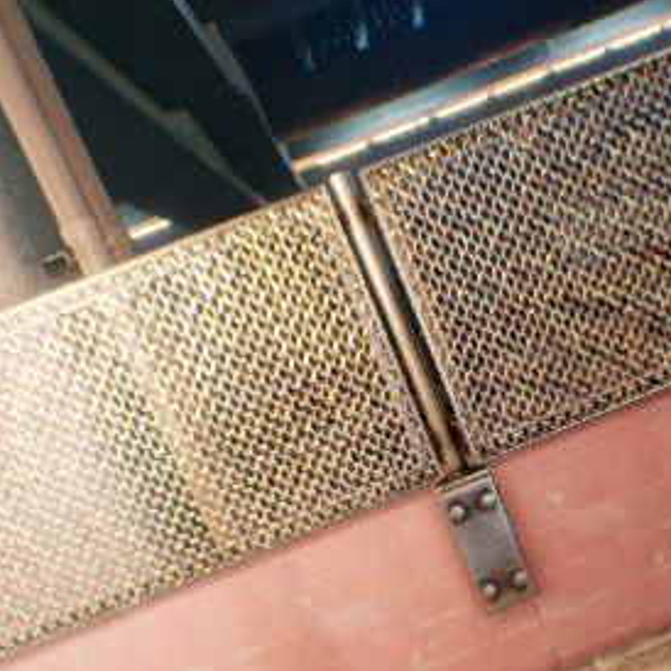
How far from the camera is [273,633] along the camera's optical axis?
3251 mm

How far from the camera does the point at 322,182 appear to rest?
46.4m

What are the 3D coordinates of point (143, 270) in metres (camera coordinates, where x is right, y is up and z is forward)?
(-0.66, 0.21, 3.07)

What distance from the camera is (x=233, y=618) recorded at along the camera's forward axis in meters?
3.26

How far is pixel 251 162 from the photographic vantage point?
24.3m

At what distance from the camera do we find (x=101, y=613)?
313cm

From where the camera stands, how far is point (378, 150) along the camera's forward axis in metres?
46.9

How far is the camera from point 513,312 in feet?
45.1

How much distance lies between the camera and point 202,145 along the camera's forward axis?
2052cm

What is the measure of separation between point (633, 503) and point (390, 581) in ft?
3.58

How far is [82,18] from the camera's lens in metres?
12.4

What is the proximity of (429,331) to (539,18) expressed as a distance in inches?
965

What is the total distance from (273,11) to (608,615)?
21.1 meters

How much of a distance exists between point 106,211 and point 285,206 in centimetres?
308

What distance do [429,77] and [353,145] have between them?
6142 millimetres

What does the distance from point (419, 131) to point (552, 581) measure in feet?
147

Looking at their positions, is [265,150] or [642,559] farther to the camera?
[265,150]

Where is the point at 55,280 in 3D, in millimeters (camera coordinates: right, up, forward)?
(-1656, 285, 5287)

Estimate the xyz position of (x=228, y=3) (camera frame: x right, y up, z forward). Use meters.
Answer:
(-1.71, 5.83, 15.76)
